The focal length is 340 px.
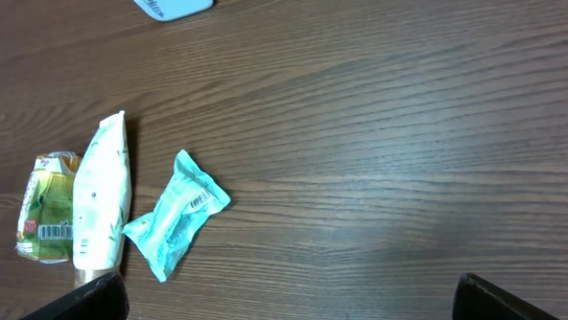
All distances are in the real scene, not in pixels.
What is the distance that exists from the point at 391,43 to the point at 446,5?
62 mm

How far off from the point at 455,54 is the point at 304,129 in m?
0.165

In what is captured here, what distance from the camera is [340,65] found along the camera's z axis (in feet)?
1.187

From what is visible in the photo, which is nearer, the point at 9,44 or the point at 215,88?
the point at 215,88

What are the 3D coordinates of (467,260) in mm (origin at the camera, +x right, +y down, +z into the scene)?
(168, 92, 304)

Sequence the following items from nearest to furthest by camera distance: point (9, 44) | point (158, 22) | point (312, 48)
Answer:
point (312, 48), point (158, 22), point (9, 44)

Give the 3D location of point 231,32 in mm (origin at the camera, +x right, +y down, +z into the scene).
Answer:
(-63, -152, 410)

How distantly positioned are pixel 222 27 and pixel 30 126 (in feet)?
1.097

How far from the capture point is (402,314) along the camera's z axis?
317 millimetres

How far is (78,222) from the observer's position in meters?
0.398

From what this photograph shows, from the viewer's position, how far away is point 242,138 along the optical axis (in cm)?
39.0

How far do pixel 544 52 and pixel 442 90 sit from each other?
9.0 cm

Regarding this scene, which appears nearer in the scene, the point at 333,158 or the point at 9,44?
the point at 333,158

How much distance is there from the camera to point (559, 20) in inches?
11.85

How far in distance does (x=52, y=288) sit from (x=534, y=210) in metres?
0.578

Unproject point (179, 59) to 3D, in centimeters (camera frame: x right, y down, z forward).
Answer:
(-13.2, -12.7, 43.1)

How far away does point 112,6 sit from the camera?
0.477 m

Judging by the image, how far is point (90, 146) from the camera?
16.47 inches

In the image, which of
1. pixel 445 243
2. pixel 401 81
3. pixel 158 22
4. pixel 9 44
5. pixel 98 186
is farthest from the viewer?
pixel 9 44

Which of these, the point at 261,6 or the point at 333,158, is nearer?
the point at 333,158

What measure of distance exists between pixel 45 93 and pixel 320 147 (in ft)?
1.393

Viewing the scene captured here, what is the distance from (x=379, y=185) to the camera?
33.6cm

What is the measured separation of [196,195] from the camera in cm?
36.7
